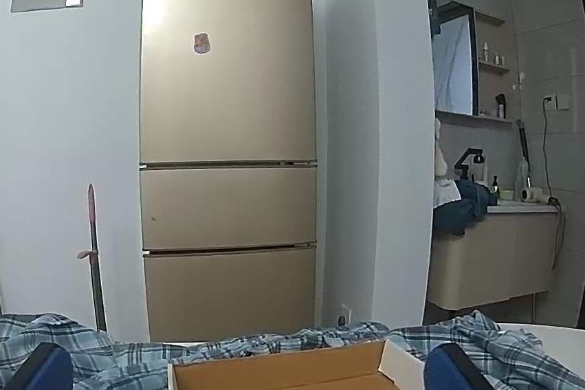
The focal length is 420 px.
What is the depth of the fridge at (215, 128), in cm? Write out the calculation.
Real size ≈ 51.5 cm
Endpoints: (140, 128), (315, 128)
Apparent size = 315 - 140 = 175 px
Depth = focal length · real size / apparent size = 420 · 51.5 / 175 = 123.6 cm
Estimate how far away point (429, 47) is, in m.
1.375
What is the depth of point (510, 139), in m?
1.991
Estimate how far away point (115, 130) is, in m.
1.600
